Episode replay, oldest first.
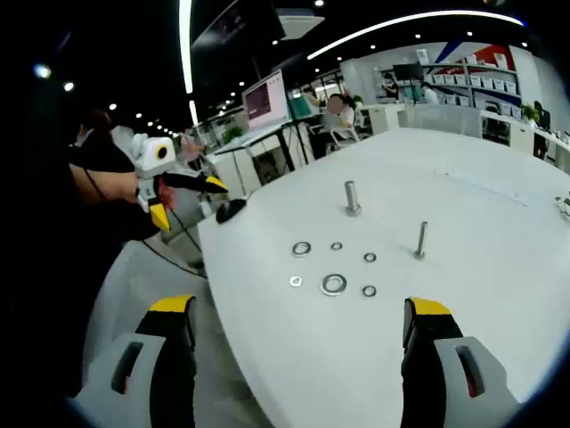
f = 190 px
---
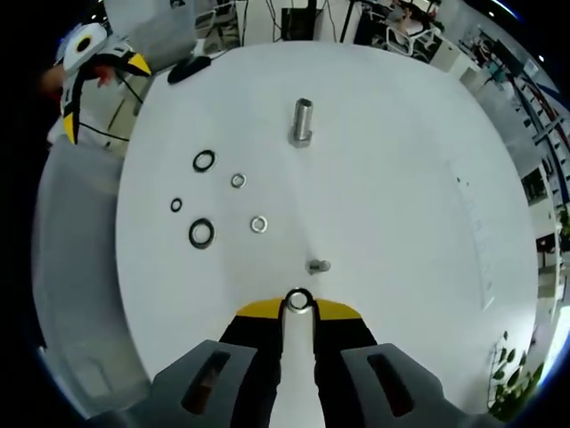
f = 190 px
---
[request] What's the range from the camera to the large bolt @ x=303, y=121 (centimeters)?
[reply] Approx. 20 cm.
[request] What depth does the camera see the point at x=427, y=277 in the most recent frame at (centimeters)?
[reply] Approx. 20 cm.
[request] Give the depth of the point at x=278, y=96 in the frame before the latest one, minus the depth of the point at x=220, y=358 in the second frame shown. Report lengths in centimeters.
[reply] 61 cm.
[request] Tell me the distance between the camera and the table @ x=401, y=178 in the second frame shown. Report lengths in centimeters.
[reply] Approx. 23 cm.
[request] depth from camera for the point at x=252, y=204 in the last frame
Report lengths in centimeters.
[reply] Approx. 21 cm.
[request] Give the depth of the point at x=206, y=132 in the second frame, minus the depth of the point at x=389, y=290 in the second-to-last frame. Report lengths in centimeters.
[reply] 4 cm.
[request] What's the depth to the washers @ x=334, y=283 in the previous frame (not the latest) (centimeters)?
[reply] Approx. 23 cm.
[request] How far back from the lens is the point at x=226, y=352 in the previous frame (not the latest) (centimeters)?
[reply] Approx. 18 cm.
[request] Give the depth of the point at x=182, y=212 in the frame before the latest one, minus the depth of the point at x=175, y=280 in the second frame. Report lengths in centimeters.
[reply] 109 cm.
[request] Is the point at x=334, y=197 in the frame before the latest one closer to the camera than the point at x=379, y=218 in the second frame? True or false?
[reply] False.
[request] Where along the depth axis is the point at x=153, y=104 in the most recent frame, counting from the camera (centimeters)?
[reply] Approx. 26 cm.
